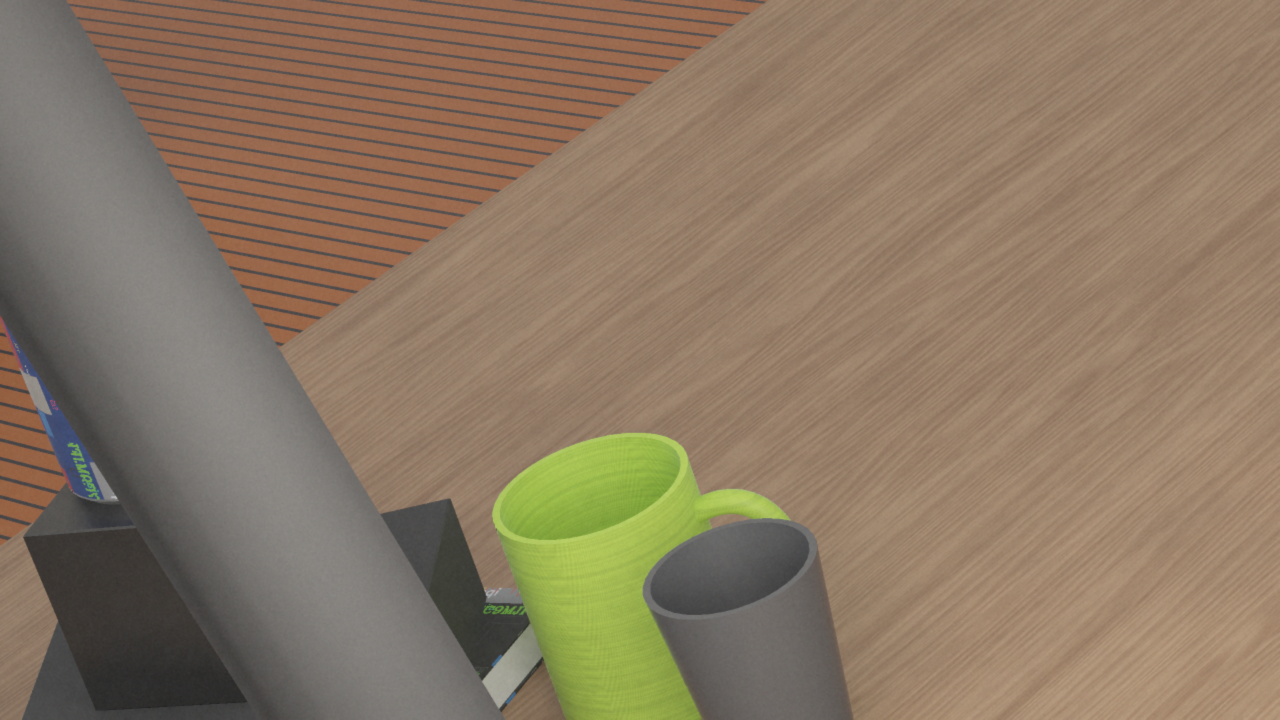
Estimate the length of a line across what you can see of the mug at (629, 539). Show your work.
Actual span ~ 11.4 cm
Endpoints: (558, 699), (674, 441)
Span in pixels = sqrt((674 - 558)**2 + (699 - 441)**2) = 283 px
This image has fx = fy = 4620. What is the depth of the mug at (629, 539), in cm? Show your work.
Depth = focal length * actual span / span in pixels = 4620 * 11.4 / 283 = 186.1 cm
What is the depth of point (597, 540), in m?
1.799
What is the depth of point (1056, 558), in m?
1.866
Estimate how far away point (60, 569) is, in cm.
181.1
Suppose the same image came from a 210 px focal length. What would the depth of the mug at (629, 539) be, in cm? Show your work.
Depth = focal length * actual span / span in pixels = 210 * 11.4 / 283 = 8.5 cm
